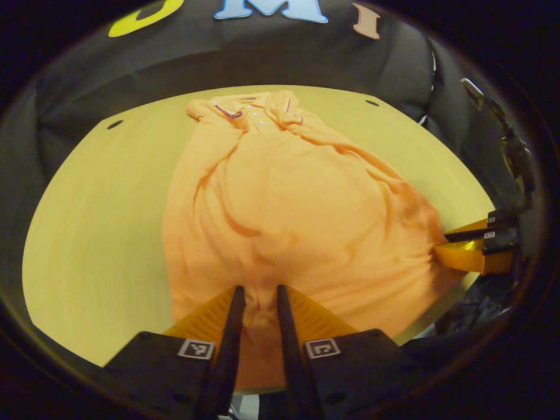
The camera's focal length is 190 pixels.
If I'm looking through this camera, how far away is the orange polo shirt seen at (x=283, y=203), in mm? About 208 millimetres.
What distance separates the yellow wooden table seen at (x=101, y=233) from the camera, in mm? About 157 millimetres.
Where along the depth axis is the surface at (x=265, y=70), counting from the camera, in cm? About 49.0 centimetres.
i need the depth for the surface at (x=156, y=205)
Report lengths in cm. About 19.3 centimetres.
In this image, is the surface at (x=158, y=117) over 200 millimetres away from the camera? Yes.
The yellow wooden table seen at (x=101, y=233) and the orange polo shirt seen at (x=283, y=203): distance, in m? About 0.239 metres.
